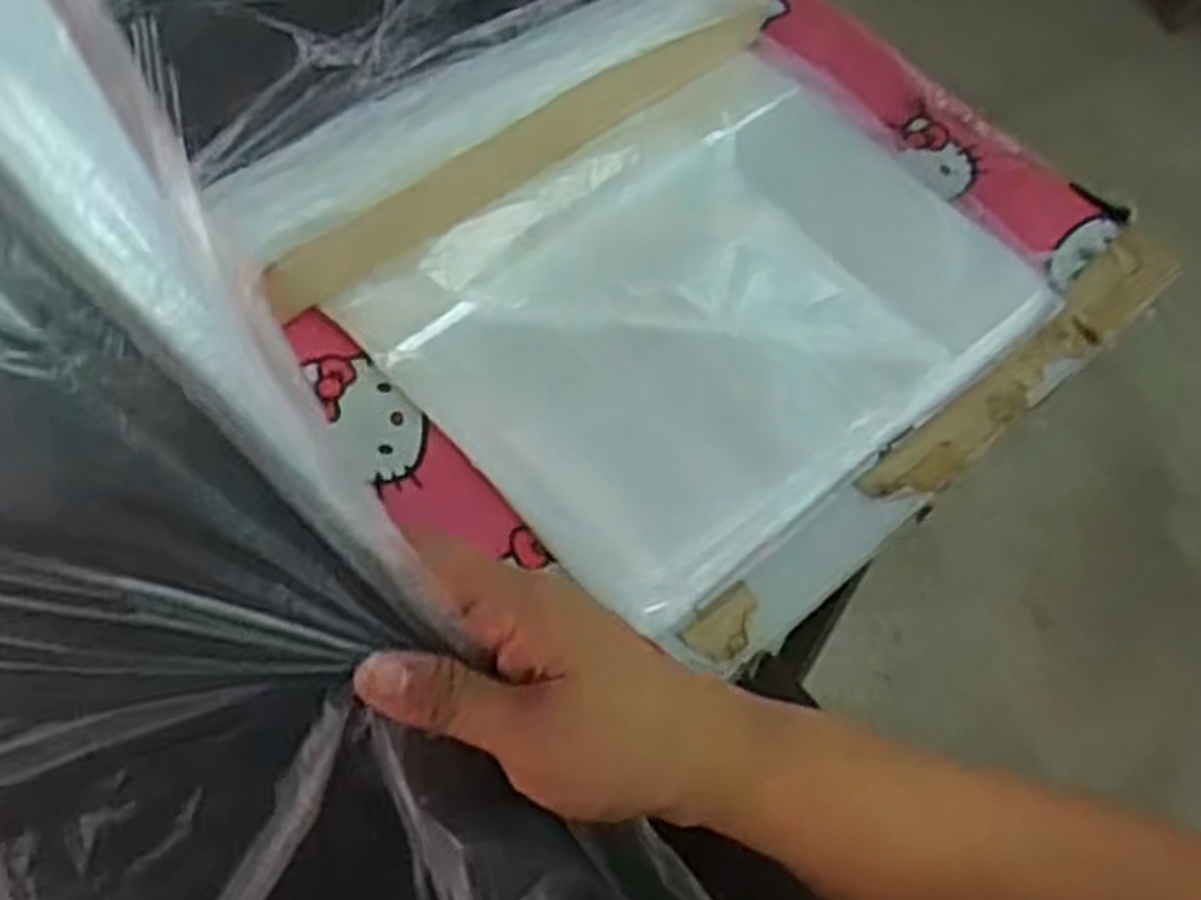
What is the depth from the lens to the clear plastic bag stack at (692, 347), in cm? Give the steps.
Edges: (501, 494), (892, 151)
True span across the line of sight ≈ 30.1 cm
Span in pixels = √((892 − 501)² + (494 − 151)²) = 520 px
Focal length ≈ 1170 px
Distance from the camera = focal length × true span / span in pixels = 1170 × 30.1 / 520 = 67.7 cm
